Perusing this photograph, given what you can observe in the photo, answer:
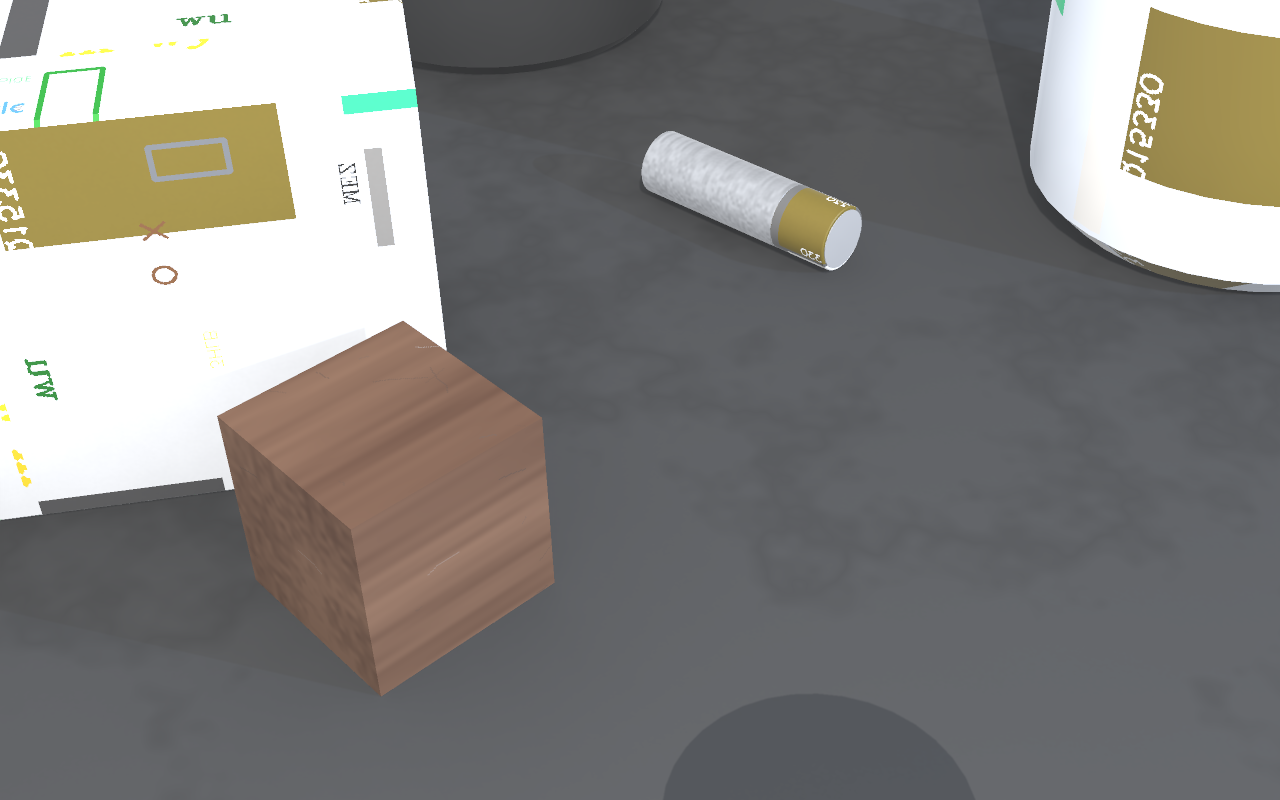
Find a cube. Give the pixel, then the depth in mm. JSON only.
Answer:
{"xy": [392, 501], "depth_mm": 238}

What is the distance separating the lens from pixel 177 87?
0.824 feet

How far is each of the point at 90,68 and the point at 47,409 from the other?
0.058 meters

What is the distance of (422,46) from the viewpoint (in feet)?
1.346

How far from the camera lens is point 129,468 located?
286mm

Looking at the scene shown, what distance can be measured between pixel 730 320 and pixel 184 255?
0.115 meters

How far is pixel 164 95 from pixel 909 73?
0.714 ft

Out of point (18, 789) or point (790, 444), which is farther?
point (790, 444)

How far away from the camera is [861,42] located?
426mm

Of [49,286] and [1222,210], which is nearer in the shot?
[49,286]

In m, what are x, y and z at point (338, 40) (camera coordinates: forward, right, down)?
(0.263, -0.048, -0.058)

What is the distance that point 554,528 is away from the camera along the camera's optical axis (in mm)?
285

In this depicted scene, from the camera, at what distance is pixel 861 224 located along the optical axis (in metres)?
0.345

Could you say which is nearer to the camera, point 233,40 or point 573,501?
point 233,40

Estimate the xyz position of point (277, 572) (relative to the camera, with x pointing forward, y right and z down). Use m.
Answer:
(0.266, -0.059, 0.028)

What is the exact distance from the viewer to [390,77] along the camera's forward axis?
25.2cm

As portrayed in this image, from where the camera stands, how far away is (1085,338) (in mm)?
324

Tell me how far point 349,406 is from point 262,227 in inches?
1.29
